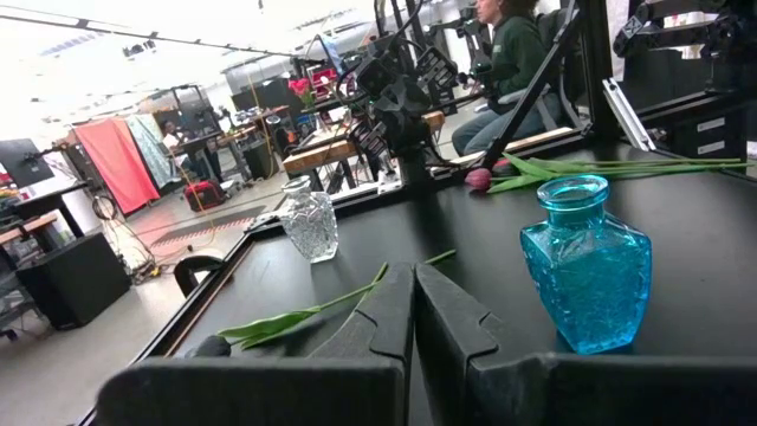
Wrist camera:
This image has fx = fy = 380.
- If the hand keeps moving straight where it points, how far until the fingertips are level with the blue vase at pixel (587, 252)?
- Approximately 132 mm.
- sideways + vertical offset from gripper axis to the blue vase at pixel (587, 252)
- Move 125 mm to the right and 53 mm down.
